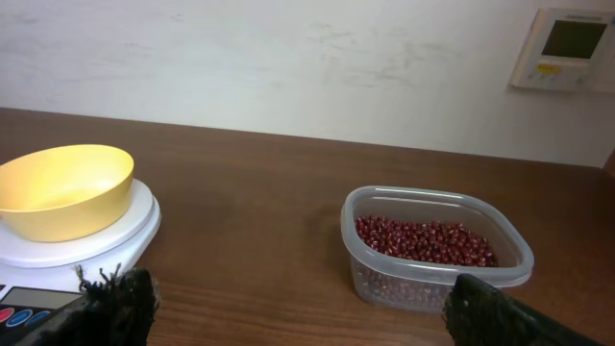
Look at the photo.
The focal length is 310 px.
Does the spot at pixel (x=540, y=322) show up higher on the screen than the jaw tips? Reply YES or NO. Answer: NO
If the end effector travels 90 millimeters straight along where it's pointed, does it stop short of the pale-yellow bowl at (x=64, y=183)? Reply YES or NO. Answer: YES
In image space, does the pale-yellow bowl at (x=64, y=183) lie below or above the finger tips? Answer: above
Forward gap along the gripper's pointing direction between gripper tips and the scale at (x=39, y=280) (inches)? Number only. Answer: 5
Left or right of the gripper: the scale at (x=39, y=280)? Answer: left
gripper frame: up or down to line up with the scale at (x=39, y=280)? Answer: down
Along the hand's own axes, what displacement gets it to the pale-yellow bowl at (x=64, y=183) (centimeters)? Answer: left 26, down 8, forward 23
